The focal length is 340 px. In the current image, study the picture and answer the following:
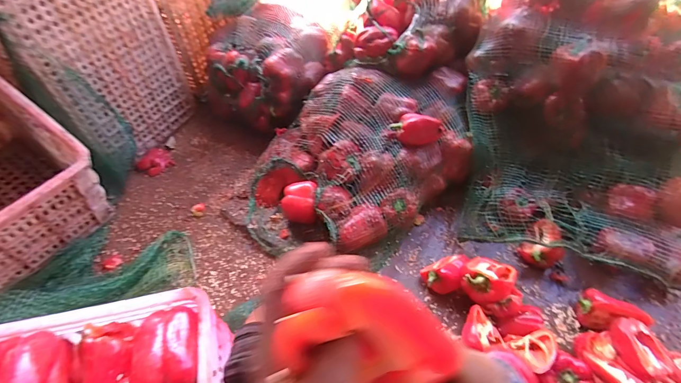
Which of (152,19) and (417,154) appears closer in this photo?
(417,154)

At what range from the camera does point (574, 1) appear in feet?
2.446

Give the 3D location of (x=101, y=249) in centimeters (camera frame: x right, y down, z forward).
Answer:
(-61.4, 14.9, 87.8)

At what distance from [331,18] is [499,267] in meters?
0.912

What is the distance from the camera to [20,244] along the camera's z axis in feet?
2.337

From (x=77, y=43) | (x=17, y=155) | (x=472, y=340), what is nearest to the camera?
(x=472, y=340)

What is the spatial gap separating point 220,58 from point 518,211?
0.932m

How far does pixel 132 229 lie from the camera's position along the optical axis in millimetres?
914

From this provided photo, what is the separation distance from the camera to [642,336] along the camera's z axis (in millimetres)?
632

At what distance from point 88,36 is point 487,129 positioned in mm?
981

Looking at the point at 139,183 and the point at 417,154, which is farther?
the point at 139,183

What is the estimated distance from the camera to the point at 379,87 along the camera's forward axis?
87.4 centimetres

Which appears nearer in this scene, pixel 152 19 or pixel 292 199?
pixel 292 199

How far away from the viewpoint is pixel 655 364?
61.1cm

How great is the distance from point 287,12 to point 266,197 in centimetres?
60.3

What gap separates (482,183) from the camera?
83.2 cm

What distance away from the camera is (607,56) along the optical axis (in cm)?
69.2

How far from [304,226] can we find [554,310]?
60.5cm

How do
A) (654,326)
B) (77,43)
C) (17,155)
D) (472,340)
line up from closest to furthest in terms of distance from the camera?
(472,340) → (654,326) → (77,43) → (17,155)

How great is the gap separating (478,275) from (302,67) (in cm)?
70.0

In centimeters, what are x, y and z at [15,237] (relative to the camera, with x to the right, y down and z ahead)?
(-65.0, 9.2, 68.4)

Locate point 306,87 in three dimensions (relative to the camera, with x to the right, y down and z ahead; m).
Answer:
(-0.095, -0.295, 0.971)

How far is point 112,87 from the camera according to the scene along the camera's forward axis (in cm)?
91.2
